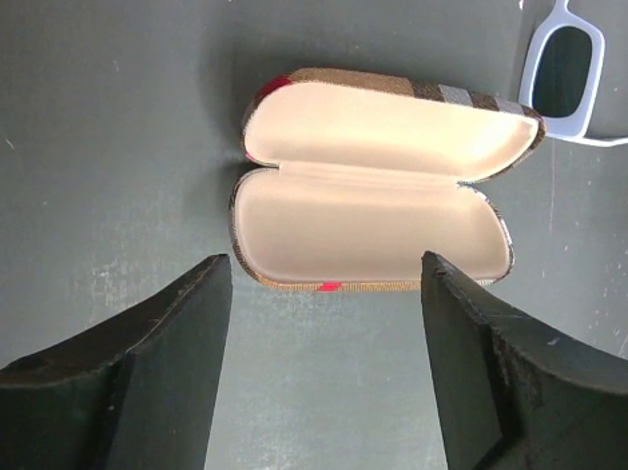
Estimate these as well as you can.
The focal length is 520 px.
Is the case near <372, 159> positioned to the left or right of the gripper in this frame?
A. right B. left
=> A
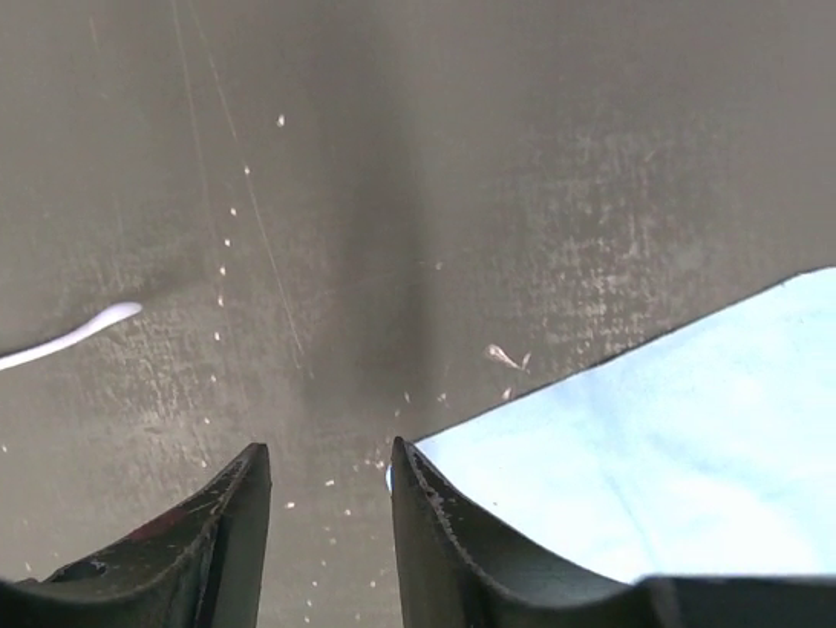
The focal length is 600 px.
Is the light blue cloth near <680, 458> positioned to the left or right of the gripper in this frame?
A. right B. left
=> A
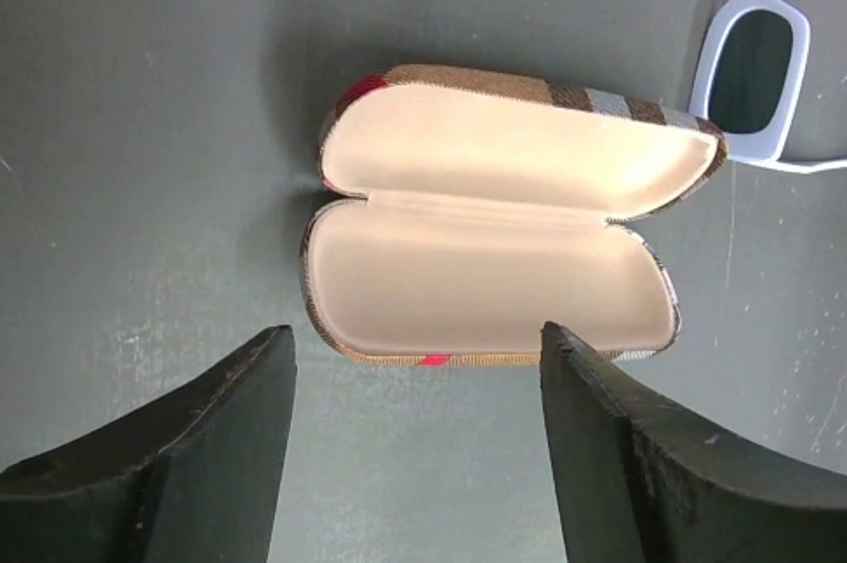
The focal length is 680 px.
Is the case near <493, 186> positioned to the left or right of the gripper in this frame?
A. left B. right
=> B
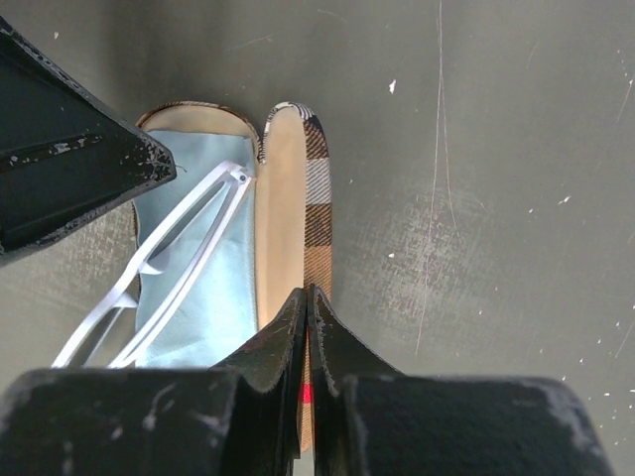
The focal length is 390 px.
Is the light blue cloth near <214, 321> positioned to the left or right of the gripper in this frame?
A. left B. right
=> A
